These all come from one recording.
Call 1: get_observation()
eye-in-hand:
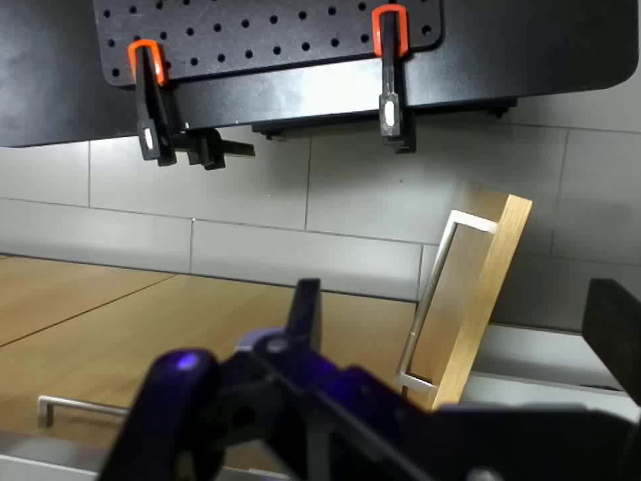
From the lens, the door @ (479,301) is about 39.9 centimeters away.
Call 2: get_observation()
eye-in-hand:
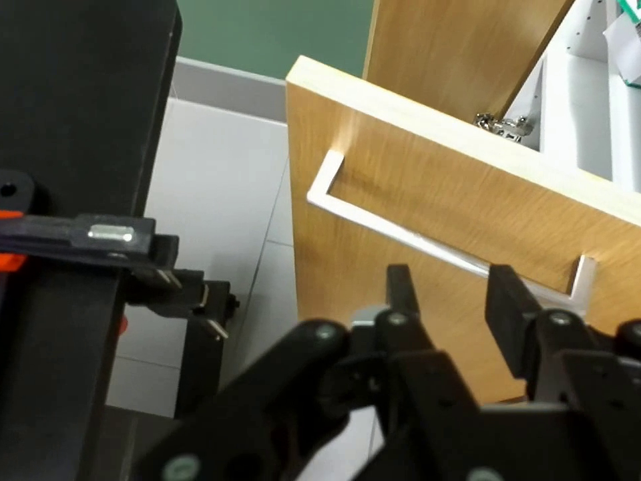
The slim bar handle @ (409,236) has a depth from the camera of 30.0 centimeters.
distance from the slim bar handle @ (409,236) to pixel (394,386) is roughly 20.6 centimeters
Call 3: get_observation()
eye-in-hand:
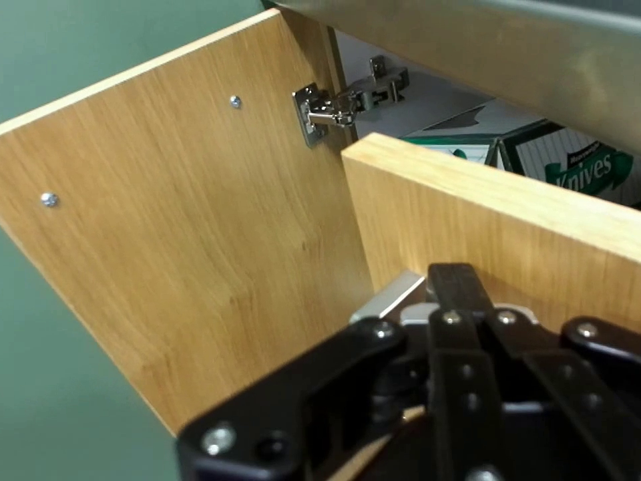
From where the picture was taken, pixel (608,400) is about 8.5 centimeters away.
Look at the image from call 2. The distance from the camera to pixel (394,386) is 10.1 centimeters.
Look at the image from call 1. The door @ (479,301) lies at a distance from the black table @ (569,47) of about 22.0 centimeters.
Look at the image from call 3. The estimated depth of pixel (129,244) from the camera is 38.8 centimeters.
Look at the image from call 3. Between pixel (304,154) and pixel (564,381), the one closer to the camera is pixel (564,381).
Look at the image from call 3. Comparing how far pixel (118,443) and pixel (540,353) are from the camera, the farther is pixel (118,443).
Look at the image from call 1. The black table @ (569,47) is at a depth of 38.3 centimeters.
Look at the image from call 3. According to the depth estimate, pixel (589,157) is 30.3 centimeters from the camera.
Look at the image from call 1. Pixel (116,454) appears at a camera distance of 8.5 centimeters.
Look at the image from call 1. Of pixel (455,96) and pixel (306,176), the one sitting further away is pixel (306,176).
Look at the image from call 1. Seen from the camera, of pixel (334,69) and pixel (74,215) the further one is pixel (74,215).
